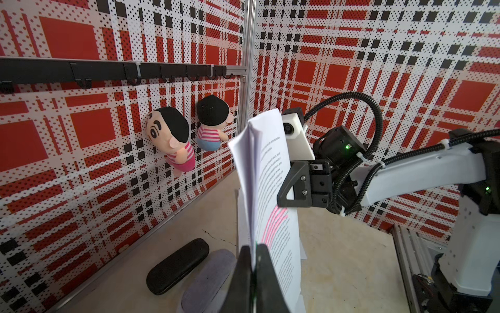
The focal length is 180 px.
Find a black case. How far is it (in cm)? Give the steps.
Location: (179, 263)
Edges: (169, 255), (185, 275)
Size in the image = sqrt((185 - 169)^2 + (275 - 255)^2) = 26 px
Physical size ≈ 6.4 cm
Distance = focal length * physical size / size in the image = 180 * 6.4 / 26 = 44.3 cm
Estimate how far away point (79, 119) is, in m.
0.343
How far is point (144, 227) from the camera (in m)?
0.580
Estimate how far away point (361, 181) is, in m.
0.335
